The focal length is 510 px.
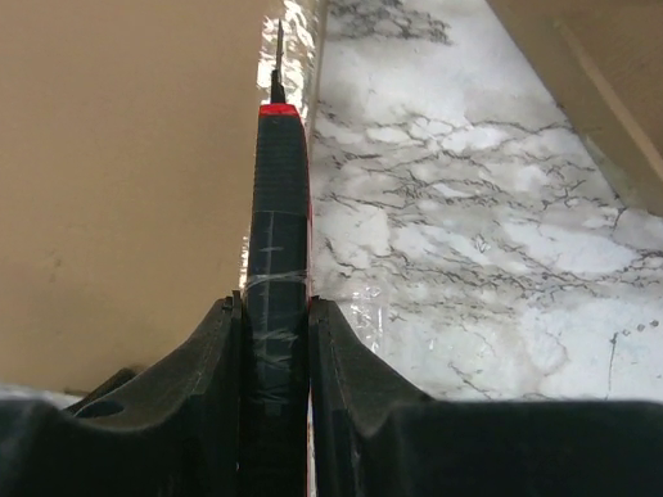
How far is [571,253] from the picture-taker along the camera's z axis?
30.3 centimetres

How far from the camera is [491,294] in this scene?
31.2cm

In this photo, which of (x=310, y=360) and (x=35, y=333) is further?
(x=35, y=333)

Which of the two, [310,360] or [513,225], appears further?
[513,225]

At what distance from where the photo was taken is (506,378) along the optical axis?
1.055ft

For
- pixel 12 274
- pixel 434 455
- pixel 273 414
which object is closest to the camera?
pixel 434 455

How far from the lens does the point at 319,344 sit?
0.105 m

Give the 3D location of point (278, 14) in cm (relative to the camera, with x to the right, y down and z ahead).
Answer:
(-2.5, -10.8, 22.9)

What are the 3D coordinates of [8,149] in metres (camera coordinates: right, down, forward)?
(-0.170, -0.052, 0.254)

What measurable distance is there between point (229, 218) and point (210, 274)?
0.031 metres

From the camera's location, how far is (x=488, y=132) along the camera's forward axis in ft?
0.961

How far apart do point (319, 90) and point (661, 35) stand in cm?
18.4

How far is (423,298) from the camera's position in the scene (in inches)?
12.43

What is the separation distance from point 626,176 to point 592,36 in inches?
3.12

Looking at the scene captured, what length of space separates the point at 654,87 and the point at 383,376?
0.275 meters

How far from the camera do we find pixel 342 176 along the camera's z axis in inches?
12.00

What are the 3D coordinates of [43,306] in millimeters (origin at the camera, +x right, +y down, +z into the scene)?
(-161, 32, 271)

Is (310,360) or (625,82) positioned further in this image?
(625,82)

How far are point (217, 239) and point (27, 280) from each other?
0.372ft

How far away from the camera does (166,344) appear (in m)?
0.269

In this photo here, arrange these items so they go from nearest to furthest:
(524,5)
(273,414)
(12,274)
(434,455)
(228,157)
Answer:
(434,455) < (273,414) < (524,5) < (228,157) < (12,274)

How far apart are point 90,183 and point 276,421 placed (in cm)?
19.2

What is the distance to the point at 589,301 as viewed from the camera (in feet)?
1.010
